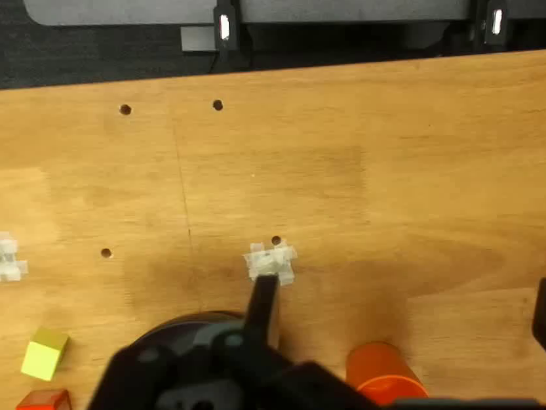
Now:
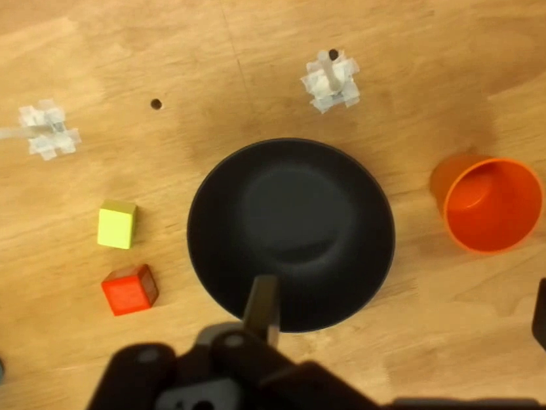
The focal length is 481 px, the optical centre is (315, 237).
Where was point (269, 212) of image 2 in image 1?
hidden
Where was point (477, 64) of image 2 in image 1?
[401, 270]
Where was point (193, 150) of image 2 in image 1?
[133, 297]
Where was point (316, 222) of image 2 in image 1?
hidden
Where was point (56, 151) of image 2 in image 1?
[1, 277]
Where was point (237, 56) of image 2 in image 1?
[189, 227]
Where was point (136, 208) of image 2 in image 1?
[68, 339]
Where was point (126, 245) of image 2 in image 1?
[49, 372]
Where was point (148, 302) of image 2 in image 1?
out of view
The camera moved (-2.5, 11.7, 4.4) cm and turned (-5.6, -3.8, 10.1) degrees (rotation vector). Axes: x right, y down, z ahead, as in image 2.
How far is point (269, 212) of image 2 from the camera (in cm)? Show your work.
In image 1: hidden, so can't triangulate
Depth ≈ 45.0 cm
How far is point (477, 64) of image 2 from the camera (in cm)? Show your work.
In image 1: (401, 270)
Lens distortion: small
Corrected for the turn = (401, 270) rotated by (5.6, 3.8, -10.1) degrees = (435, 205)
Parallax in y = 205 - 64 = 141 px
Pixels from centre = 205 - 237 = -32 px
Depth = (focal length · move down - pixels from centre · move ahead) / parallax = (481 · 11.7 - (-32) · 4.4) / 141 = (5627.7 - (-140.8)) / 141 = 5768.5 / 141 = 40.9 cm
